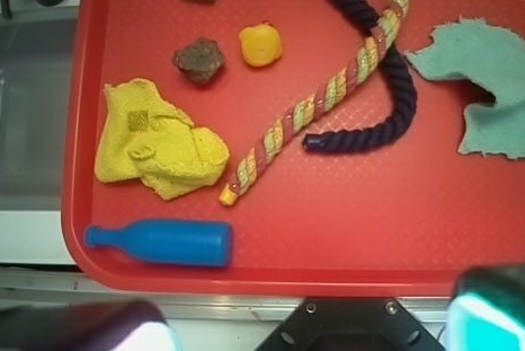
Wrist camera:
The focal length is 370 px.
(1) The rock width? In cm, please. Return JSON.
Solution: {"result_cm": 3.3}
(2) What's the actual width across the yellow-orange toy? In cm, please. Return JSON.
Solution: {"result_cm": 3.1}
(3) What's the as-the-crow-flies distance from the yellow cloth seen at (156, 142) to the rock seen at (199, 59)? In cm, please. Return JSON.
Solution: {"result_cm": 7.1}
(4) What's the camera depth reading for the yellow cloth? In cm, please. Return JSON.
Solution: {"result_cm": 25.8}
